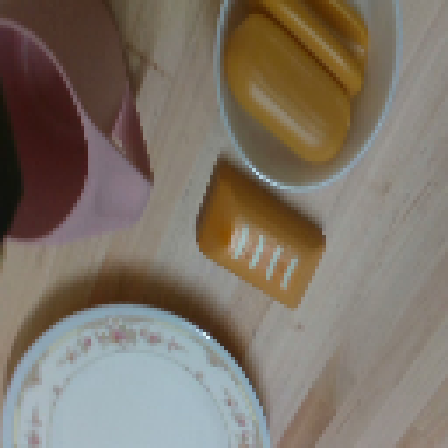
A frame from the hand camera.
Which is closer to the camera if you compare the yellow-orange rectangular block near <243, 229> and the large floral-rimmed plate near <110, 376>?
The yellow-orange rectangular block

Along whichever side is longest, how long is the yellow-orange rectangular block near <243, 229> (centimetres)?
9 centimetres

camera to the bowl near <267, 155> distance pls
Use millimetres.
291 millimetres

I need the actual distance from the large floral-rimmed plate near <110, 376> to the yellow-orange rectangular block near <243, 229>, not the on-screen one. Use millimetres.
163 millimetres

